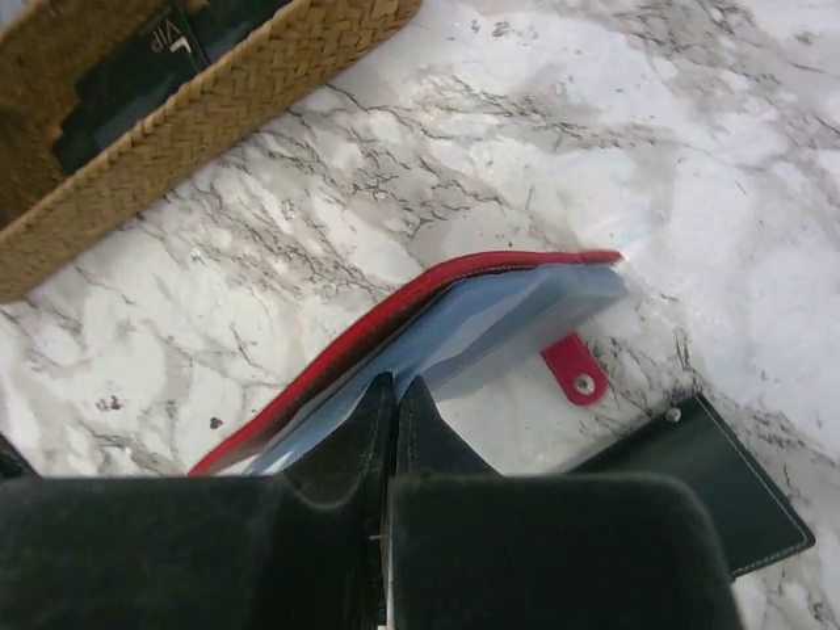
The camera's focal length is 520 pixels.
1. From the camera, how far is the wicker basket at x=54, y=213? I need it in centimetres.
About 26.8 cm.
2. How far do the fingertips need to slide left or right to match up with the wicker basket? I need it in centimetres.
Left 18.9 cm.
